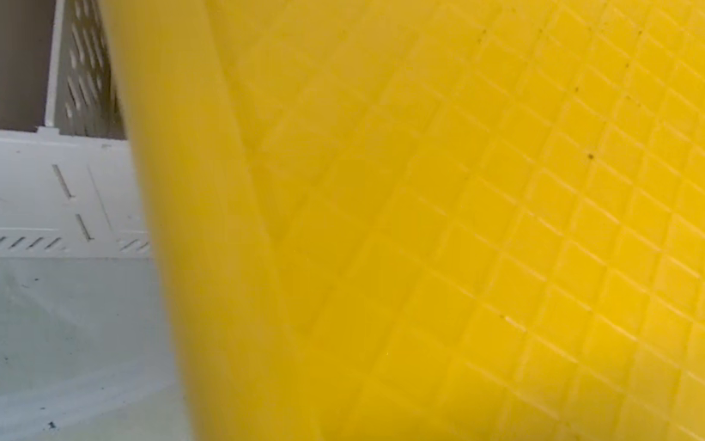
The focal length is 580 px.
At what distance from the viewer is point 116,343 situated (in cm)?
30.3

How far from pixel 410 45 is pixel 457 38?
0.035ft

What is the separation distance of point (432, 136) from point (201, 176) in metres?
0.039

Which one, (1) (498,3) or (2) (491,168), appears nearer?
(2) (491,168)

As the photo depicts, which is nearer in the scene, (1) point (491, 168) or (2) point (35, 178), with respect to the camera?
(1) point (491, 168)

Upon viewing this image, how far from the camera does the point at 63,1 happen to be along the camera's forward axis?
0.269 meters

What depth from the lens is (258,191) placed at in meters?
0.095

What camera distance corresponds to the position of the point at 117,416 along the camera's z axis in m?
0.289

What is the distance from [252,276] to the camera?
3.18 inches

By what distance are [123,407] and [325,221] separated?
23.3cm

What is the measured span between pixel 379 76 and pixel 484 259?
38 millimetres

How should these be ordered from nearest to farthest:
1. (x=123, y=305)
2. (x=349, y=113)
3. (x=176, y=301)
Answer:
(x=176, y=301) < (x=349, y=113) < (x=123, y=305)

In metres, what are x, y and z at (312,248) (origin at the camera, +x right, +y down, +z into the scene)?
(-0.005, 0.004, 0.091)

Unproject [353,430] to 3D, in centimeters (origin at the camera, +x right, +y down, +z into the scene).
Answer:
(0.1, 2.7, 7.9)

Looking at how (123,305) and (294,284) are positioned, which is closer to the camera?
(294,284)

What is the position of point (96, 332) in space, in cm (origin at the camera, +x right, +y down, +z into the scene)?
(-11.1, 5.0, 30.4)

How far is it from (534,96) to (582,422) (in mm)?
63

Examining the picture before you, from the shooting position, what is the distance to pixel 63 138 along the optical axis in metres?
0.244

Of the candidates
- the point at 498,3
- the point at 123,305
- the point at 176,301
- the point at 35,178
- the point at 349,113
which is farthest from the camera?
the point at 123,305

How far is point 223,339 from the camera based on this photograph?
7.6 cm

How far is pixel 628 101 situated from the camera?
0.121 m

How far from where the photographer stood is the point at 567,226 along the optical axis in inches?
4.01
